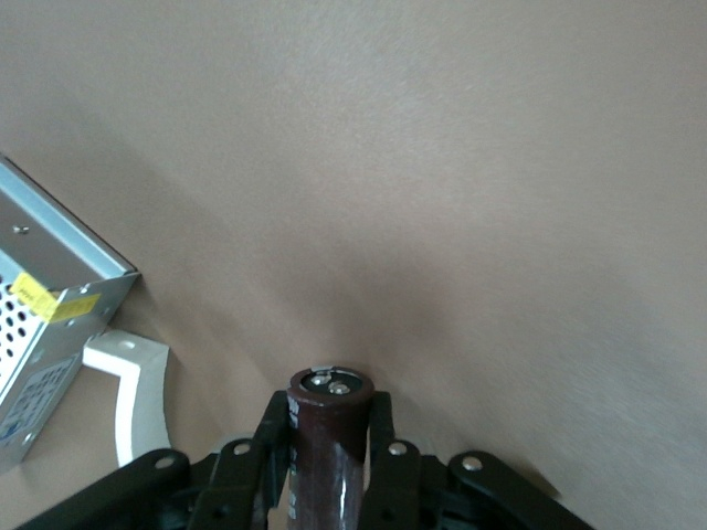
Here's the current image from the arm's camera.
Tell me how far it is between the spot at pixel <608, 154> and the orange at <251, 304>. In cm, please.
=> There isn't an orange in this view.
From the camera's point of view, is the spot at pixel <35, 118> more than 10 centimetres away?
=> yes
Give the pixel coordinates of a dark brown electrolytic capacitor.
=> <330, 465>
How far away from the viewer does the spot at pixel <433, 195> sit, in cm?
=> It's roughly 15.9 centimetres from the lens.
